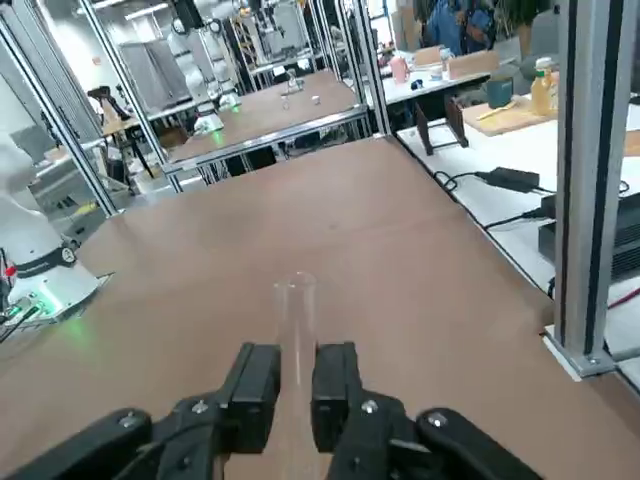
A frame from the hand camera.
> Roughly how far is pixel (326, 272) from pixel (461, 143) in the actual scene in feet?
2.3ft
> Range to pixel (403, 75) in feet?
8.2ft
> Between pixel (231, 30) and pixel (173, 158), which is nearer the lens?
pixel (173, 158)
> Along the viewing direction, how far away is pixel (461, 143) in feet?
4.0ft
